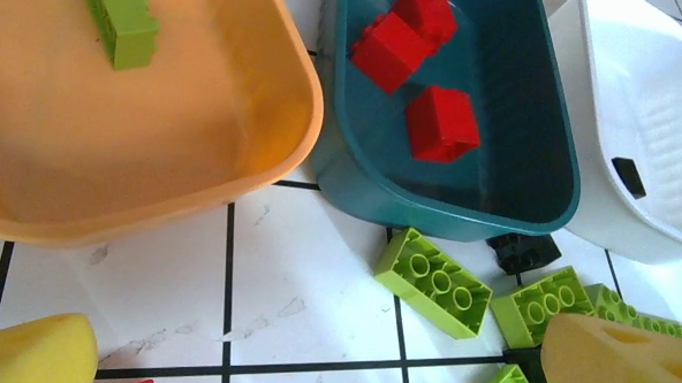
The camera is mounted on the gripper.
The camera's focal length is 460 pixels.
Sweeping your eyes across from the left edge, would the green brick located at 115,0 be seen after or before the midpoint?
(A) before
(B) after
A

Which side of centre would the orange-yellow tray located at 233,121 appear on in a copy of this photo wrongly mirrored left-to-right twice, left or right?
(A) right
(B) left
B

Would a small rightward step of the gripper, as seen by the wrist camera, shrink its side-to-side gap to the green brick located at 115,0?
(A) yes
(B) no
B

